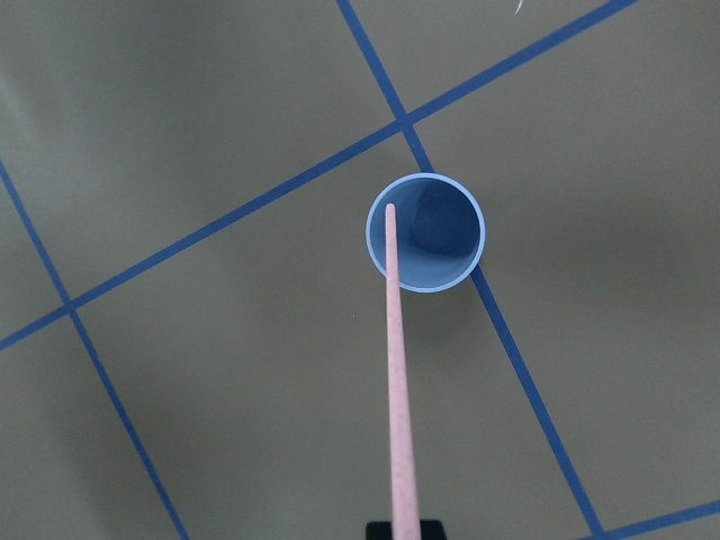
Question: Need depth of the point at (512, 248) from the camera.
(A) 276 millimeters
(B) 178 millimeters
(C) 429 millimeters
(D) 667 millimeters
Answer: C

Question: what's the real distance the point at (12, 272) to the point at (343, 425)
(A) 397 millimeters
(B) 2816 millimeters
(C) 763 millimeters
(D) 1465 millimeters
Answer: A

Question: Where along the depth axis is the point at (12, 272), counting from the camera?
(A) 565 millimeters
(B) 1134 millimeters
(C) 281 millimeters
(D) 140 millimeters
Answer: A

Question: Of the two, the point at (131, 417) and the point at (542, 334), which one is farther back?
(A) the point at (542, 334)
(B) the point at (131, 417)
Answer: B

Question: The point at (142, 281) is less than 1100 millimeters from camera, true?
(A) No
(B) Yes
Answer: B

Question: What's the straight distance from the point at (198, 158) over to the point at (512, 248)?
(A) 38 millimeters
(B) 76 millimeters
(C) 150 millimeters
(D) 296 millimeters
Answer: D

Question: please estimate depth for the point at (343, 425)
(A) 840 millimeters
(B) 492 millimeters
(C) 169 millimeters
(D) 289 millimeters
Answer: B

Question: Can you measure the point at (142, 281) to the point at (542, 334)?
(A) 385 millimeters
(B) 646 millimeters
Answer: A

